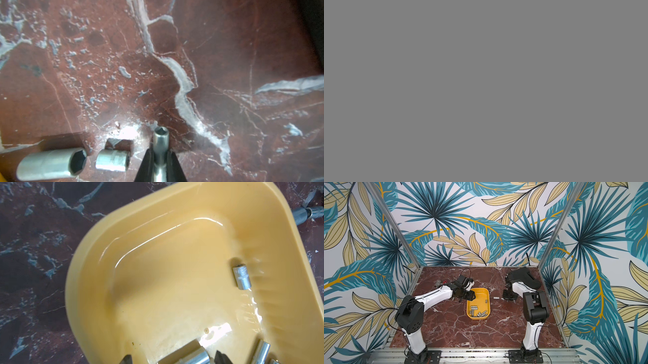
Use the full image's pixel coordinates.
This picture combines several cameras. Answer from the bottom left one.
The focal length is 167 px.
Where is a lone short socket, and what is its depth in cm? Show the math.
Position in the image: (243, 277)
Edges: (238, 265), (245, 290)
Apparent size = sqrt((245 - 238)^2 + (290 - 265)^2) = 26 px
Physical size ≈ 2.6 cm
Depth = focal length * physical size / apparent size = 167 * 2.6 / 26 = 16.7 cm
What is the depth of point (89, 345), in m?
0.089
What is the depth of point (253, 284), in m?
0.187
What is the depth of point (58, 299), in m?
0.142
